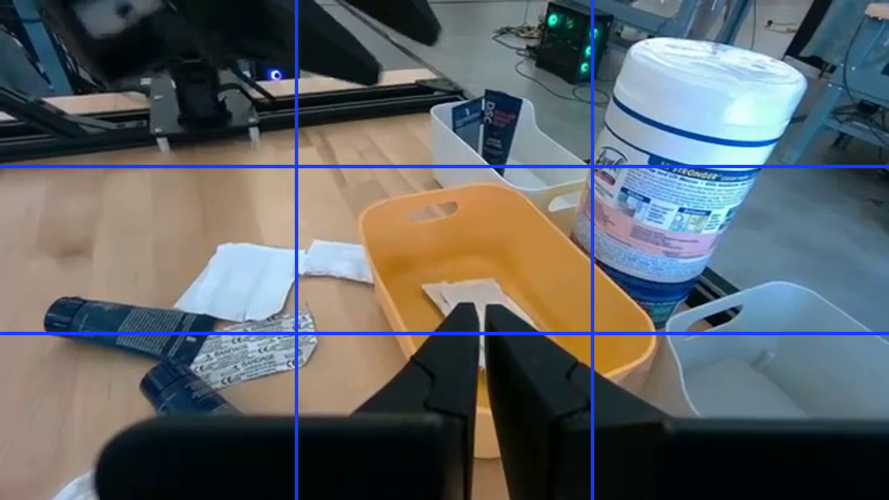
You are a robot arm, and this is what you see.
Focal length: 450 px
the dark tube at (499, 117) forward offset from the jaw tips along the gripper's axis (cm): 42.6
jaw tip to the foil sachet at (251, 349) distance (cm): 27.7
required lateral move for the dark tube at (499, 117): right
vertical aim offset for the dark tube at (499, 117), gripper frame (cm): up 1.3
